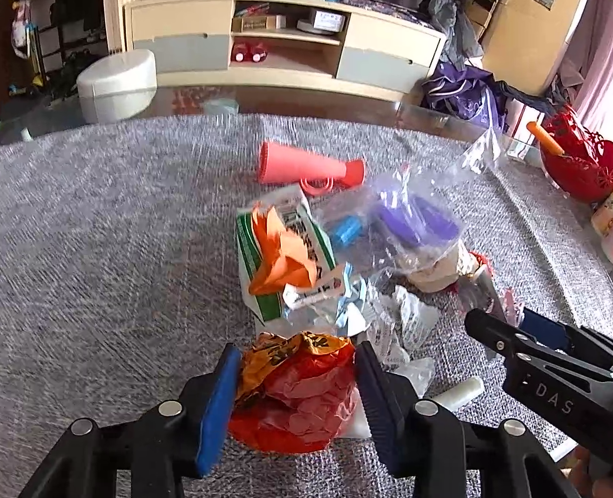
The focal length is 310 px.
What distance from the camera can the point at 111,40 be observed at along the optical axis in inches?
35.91

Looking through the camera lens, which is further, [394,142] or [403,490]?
[394,142]

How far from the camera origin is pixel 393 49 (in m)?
1.176

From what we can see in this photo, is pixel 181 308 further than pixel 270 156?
No

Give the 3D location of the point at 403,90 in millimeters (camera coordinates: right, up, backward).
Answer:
(491, 810, -1357)

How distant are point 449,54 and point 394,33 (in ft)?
1.277

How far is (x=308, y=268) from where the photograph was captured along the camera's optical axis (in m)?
0.152

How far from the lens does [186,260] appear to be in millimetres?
199

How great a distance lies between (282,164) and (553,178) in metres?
0.528

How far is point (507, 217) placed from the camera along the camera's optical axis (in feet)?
1.009

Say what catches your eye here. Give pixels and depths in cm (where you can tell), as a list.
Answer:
- pink cone [309, 171]: 24.9 cm
- grey cloth [48, 270]: 17.1 cm
- red basket [584, 161]

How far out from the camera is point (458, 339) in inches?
7.73

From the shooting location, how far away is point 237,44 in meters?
1.210

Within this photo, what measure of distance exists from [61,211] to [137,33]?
1.306 metres

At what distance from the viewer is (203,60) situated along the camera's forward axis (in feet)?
3.779

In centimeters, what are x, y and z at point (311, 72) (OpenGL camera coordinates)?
(2.7, 83.9, -128.6)

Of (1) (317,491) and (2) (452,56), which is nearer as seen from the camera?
(1) (317,491)

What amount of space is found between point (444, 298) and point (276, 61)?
4.840ft
